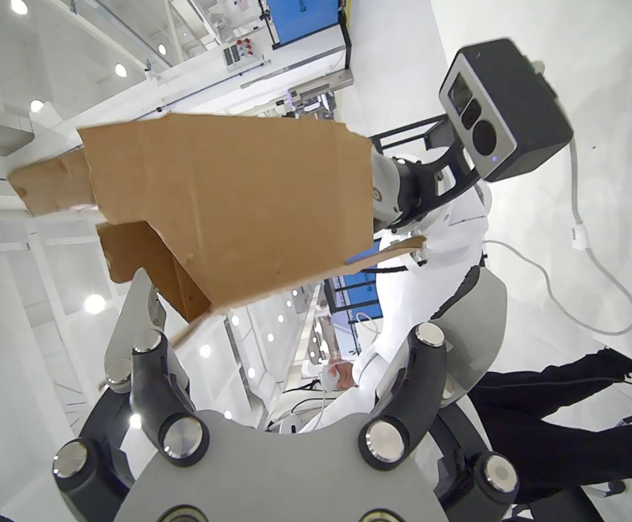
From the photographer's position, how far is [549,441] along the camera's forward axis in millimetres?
618

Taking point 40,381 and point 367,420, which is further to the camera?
point 40,381

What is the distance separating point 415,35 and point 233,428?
2687mm

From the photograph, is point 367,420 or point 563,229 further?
point 563,229

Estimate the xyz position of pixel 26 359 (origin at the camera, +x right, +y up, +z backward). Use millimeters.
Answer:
(-3146, -1087, -2570)

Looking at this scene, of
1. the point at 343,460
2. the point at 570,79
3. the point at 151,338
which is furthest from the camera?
the point at 570,79

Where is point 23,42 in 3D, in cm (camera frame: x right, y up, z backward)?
(-341.5, 256.9, -253.5)

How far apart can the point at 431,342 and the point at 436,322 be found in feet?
0.045

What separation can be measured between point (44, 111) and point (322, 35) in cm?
368.1

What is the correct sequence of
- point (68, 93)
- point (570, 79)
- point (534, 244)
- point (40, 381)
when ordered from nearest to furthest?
point (570, 79) → point (534, 244) → point (40, 381) → point (68, 93)

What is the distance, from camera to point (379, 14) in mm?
2462

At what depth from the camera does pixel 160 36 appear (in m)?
3.845

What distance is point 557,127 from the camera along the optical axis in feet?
0.391

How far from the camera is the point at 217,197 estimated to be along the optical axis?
0.104 meters

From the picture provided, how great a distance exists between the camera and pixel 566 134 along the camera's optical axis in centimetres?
11.8

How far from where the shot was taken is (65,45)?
9.661ft

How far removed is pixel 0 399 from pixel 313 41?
18.044 feet

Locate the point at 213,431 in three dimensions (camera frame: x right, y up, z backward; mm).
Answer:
(-24, -39, -59)

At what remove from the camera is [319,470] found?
55mm

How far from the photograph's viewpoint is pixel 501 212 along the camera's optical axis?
482 mm

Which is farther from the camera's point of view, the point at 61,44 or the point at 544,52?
the point at 61,44

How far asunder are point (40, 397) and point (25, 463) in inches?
25.90

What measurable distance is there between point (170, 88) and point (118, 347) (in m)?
4.386
